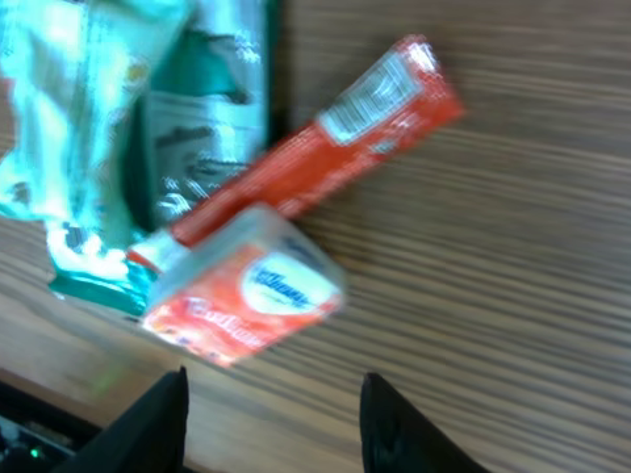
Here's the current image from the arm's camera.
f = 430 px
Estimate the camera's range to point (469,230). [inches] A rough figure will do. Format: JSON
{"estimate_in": 7}
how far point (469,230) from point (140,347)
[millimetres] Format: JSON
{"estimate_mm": 210}
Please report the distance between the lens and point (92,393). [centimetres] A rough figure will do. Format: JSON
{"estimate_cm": 31}
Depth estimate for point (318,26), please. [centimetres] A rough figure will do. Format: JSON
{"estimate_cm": 15}
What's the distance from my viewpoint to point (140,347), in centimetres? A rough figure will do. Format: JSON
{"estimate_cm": 27}
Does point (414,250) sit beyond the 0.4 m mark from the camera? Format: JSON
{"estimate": false}
